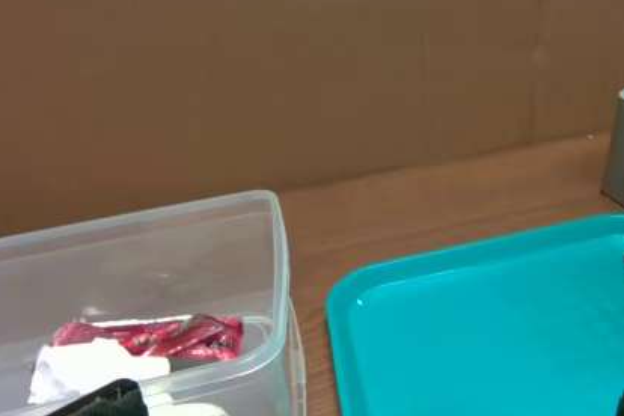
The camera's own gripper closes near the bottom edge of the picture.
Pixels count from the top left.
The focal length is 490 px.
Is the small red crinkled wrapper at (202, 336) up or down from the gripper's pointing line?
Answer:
It's down.
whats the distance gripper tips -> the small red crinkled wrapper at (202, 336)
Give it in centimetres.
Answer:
26.6 cm, roughly.
